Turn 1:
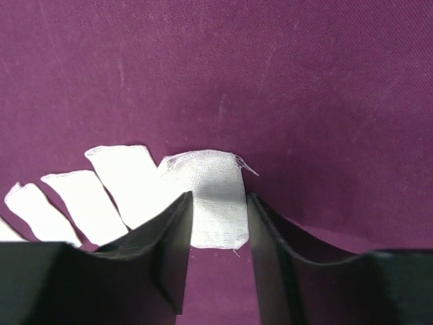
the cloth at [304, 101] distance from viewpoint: 0.114m
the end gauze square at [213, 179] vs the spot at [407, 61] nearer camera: the spot at [407, 61]
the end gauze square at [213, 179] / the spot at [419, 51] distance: 0.105m
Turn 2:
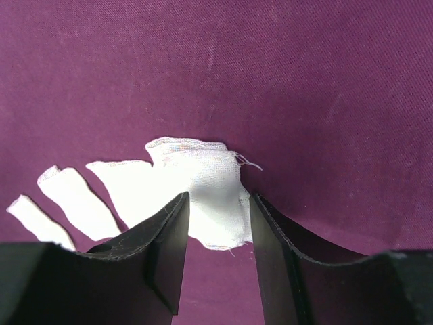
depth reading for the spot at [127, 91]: 0.135m
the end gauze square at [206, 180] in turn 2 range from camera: 0.150m
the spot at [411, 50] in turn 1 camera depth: 0.094m
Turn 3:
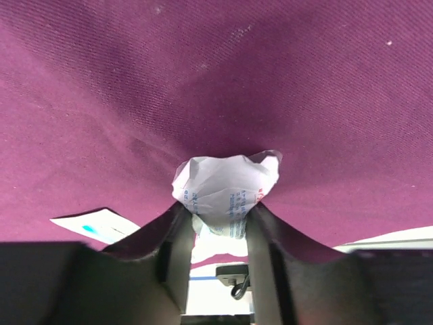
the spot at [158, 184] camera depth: 0.135m
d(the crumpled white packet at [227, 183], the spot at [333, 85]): 0.051m
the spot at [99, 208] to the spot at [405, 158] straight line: 0.164m
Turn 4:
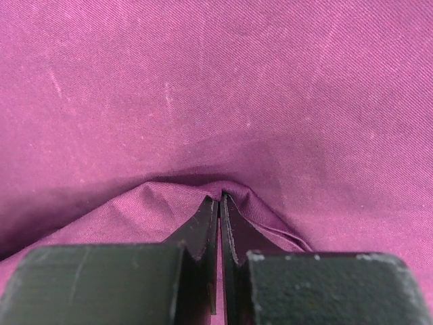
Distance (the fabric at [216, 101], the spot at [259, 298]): 0.098m
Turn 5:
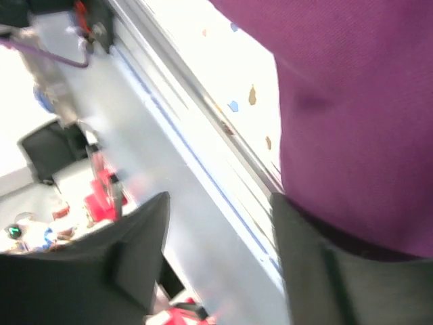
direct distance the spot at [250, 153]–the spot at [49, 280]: 0.194m
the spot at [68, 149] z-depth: 2.123m
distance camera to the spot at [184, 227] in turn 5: 0.491m
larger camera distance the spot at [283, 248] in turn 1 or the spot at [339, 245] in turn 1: the spot at [339, 245] in turn 1
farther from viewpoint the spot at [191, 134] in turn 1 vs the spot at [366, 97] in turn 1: the spot at [191, 134] in turn 1
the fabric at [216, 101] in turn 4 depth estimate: 0.118m
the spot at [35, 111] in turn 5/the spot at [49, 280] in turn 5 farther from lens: the spot at [35, 111] in turn 5
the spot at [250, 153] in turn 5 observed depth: 0.232m
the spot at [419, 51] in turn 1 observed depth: 0.094m
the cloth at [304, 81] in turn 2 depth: 0.105m
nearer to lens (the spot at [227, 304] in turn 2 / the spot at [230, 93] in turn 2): the spot at [230, 93] in turn 2
